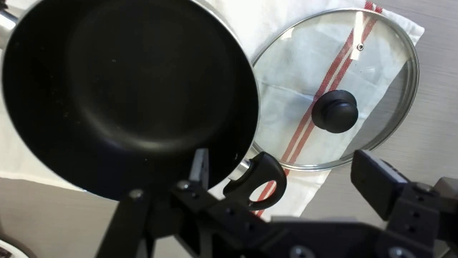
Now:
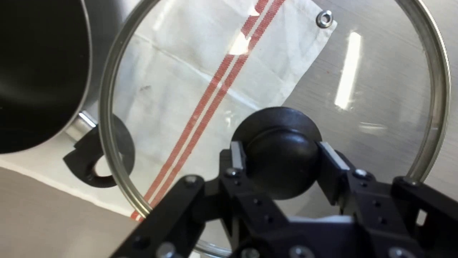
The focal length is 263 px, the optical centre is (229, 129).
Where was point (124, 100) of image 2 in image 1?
hidden
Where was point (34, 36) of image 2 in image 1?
[165, 96]
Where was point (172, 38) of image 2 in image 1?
[280, 73]
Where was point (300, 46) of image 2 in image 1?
[391, 54]
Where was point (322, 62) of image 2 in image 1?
[410, 63]
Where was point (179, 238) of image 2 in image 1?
on the gripper
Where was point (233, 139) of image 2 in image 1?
moved
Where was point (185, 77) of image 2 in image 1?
[291, 102]
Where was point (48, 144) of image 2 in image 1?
hidden
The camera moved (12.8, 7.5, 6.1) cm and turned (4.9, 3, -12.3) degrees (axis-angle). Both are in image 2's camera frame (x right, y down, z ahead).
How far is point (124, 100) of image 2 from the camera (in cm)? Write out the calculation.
Match in image 1: hidden, so can't triangulate
Depth ~ 34.1 cm
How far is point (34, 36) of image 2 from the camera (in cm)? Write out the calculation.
Match in image 1: (165, 96)
Lens distortion: small
With the camera's turn undone = (165, 96) rotated by (-4.9, -3, 12.3) degrees = (157, 104)
Parallax in x = 157 - 34 = 123 px
Pixels from centre = 157 - 229 = -72 px
Depth = (focal length * move right - pixels from centre * move ahead) / parallax = (263 * 12.8 - (-72) * 6.1) / 123 = (3366.4 - (-439.2)) / 123 = 3805.6 / 123 = 30.9 cm
